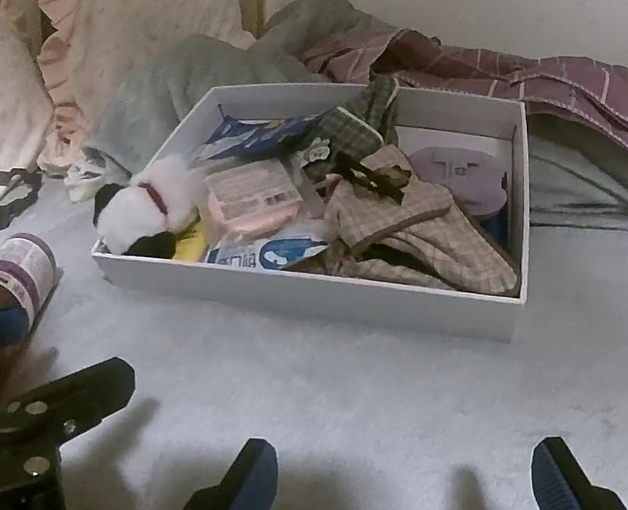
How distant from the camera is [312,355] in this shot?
0.702ft

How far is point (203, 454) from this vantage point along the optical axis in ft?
0.541

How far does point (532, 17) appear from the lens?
0.936 metres

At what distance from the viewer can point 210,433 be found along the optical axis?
0.575ft

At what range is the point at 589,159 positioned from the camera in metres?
0.320

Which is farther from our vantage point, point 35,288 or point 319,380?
point 35,288

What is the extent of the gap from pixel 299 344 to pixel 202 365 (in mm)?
51

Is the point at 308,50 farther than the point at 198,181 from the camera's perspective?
Yes

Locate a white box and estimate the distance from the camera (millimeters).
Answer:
(333, 295), 226 millimeters

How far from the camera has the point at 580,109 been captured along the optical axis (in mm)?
292

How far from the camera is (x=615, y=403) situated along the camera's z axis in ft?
0.533

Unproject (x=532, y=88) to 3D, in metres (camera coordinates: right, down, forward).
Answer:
(0.165, -0.140, 0.308)

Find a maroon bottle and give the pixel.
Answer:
[9,303]

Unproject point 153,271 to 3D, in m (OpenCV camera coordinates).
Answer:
(-0.099, 0.007, 0.263)

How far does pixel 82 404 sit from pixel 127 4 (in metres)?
0.898

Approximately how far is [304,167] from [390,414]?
0.569ft

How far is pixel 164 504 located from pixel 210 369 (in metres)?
0.076

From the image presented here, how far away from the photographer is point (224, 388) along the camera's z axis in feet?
0.651

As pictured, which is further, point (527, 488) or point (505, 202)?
point (505, 202)
